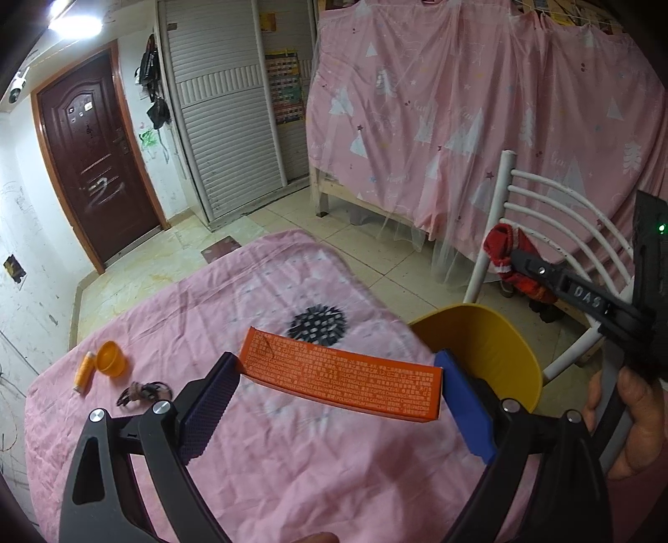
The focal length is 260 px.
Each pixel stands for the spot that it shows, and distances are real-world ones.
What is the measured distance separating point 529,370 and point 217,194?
6.859 ft

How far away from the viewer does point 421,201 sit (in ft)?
3.758

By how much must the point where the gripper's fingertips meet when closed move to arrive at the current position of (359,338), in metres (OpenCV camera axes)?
(0.021, 0.012, 0.087)

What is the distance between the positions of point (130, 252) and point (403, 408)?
2.712 m

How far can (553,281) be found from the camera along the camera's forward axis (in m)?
0.139

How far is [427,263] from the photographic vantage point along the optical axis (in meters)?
1.405

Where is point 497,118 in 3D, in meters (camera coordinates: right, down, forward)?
(0.653, -0.671, 0.720)

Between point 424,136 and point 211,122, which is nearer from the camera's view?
point 424,136

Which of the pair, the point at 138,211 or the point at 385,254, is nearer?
the point at 385,254

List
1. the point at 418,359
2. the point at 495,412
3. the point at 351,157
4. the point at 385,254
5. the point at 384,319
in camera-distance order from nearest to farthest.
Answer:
the point at 495,412 → the point at 418,359 → the point at 384,319 → the point at 351,157 → the point at 385,254

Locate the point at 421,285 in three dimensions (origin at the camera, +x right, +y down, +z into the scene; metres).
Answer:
(0.445, 0.006, 1.286)

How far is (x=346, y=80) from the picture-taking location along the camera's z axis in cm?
108.6

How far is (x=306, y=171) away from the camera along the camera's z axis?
2274mm

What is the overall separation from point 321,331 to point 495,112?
110.4 centimetres

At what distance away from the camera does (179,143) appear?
134.4cm

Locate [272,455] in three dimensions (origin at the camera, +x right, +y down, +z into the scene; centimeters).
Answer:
(-4.5, 12.2, 15.0)

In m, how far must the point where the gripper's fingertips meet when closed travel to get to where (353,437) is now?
0.076

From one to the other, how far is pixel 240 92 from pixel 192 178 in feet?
2.457

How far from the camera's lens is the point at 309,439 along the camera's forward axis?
0.158 meters

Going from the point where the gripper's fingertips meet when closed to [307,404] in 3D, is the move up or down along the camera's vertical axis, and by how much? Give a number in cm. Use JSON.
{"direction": "down", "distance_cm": 5.5}

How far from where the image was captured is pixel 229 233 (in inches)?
72.36

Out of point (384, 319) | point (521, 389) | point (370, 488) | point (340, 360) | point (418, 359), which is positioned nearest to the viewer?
point (340, 360)

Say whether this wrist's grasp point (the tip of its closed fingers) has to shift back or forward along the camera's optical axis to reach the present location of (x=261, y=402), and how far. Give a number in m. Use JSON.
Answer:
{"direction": "forward", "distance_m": 0.051}

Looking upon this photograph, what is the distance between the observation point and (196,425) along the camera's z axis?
68 millimetres

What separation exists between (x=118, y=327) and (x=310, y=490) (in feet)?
0.954

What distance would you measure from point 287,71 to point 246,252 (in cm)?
217.7

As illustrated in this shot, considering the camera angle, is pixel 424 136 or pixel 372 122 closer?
pixel 424 136
